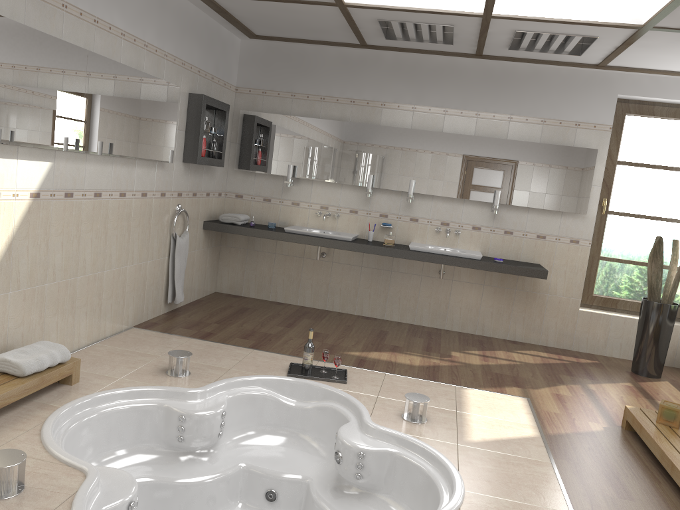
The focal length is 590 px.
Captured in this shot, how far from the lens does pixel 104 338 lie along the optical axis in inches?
167

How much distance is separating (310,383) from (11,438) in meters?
1.73

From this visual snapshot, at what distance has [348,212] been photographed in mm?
5902

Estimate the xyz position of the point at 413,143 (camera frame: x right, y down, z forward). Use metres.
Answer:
(0.70, -1.07, 5.64)

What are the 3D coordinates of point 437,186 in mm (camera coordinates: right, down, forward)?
(932, -652, 5640)

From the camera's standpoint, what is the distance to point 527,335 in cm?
571

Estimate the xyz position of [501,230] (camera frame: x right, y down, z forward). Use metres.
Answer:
(1.55, -0.23, 5.65)

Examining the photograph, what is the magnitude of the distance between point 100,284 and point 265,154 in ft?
7.80

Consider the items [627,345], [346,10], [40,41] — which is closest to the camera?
[40,41]

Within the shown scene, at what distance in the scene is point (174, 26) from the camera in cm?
457

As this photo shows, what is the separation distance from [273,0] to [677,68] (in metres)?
3.36

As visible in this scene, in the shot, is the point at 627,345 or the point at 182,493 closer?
the point at 182,493

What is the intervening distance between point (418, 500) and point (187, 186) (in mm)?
3371

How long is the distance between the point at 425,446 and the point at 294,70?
408 centimetres

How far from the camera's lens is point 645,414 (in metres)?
3.66

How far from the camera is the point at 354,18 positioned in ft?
15.2

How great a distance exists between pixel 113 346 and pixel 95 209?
3.14 ft

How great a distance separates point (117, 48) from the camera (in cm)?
387

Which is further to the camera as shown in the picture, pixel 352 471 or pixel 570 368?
pixel 570 368

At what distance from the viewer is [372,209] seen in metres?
5.86

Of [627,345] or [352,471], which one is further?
[627,345]

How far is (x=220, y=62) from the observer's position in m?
5.53

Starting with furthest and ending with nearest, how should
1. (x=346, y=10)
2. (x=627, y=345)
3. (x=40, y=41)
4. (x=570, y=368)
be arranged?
(x=627, y=345)
(x=570, y=368)
(x=346, y=10)
(x=40, y=41)
